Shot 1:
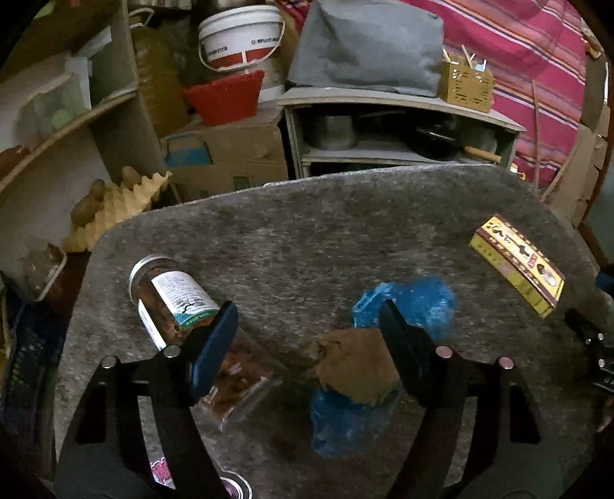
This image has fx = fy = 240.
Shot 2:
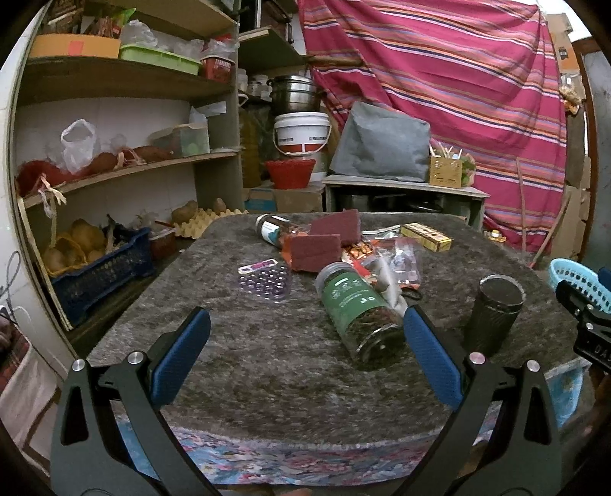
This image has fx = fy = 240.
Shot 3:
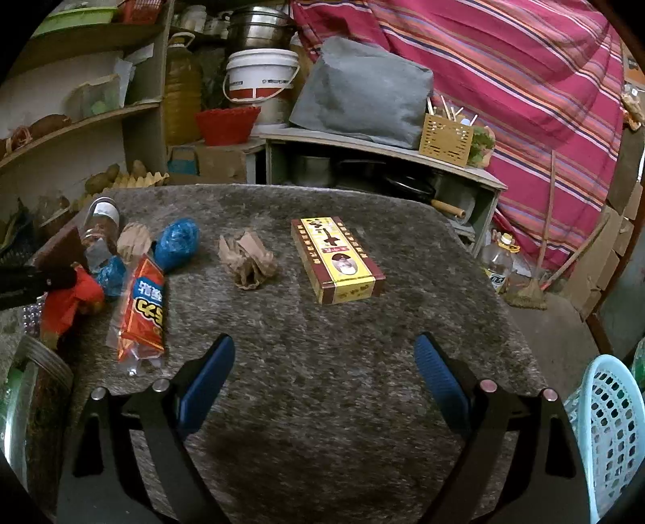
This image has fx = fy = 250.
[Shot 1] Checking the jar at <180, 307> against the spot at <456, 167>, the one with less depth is the jar at <180, 307>.
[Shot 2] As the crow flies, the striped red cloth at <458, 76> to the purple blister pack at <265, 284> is 149.8 centimetres.
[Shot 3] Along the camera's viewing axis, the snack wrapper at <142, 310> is 15.1 centimetres out.
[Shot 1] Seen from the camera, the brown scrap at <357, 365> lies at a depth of 10.7 centimetres.
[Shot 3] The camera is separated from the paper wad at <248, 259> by 19.9 centimetres.
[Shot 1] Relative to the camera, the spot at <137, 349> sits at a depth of 15.7 centimetres.
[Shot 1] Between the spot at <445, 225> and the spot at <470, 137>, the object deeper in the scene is the spot at <470, 137>.
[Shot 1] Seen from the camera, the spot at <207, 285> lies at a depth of 20.5 centimetres.
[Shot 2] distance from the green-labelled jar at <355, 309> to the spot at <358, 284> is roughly 3.9 centimetres
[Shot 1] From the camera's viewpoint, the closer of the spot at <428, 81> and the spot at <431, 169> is the spot at <431, 169>.
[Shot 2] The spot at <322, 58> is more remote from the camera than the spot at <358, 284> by 85.8 centimetres.
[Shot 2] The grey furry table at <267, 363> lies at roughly 21.0 centimetres from the camera.
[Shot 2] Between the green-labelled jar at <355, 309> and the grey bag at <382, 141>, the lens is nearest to the green-labelled jar.
